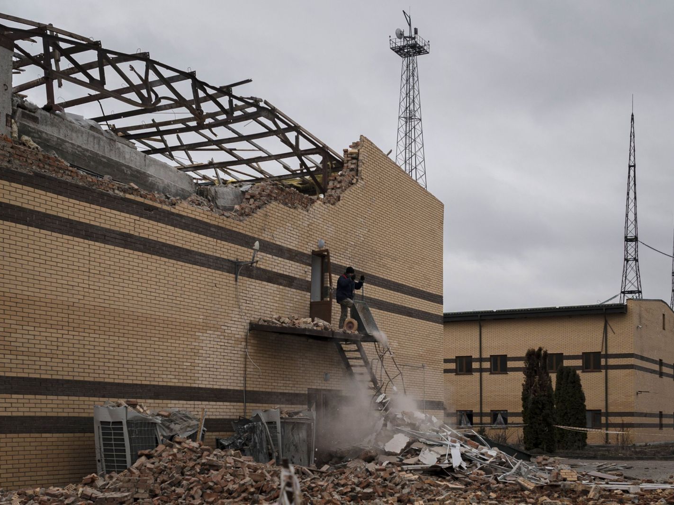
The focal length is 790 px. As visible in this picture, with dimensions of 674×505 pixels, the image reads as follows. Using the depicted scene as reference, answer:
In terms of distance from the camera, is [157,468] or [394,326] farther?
[394,326]

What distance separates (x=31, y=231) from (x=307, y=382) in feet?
27.6

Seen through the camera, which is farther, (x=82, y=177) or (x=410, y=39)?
(x=410, y=39)

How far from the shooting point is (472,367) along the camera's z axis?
39.0 metres

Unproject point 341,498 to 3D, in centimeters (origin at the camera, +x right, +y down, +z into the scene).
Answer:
(7, 379, 1212)

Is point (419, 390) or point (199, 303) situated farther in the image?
point (419, 390)

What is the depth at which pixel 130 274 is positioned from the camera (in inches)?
565

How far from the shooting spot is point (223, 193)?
18.0 meters

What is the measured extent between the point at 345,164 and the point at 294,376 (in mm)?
6090

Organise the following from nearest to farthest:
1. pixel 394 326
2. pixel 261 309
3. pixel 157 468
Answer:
1. pixel 157 468
2. pixel 261 309
3. pixel 394 326

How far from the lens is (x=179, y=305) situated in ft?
50.4

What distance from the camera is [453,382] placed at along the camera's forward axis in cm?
3896

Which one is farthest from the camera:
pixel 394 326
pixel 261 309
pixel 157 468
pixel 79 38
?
pixel 394 326

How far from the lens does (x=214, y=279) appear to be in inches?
642

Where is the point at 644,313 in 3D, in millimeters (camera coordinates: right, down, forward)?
(14511, 2886, 37377)

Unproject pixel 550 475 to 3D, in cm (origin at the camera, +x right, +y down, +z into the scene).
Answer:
(424, 445, 1572)

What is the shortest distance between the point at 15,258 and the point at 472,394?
2980 centimetres

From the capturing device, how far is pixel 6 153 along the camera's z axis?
1238 centimetres

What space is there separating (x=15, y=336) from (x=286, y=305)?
732 cm

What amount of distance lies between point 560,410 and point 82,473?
22.9 metres

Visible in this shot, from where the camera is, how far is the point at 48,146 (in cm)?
1420

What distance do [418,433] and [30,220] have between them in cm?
976

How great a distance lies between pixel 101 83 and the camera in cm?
1573
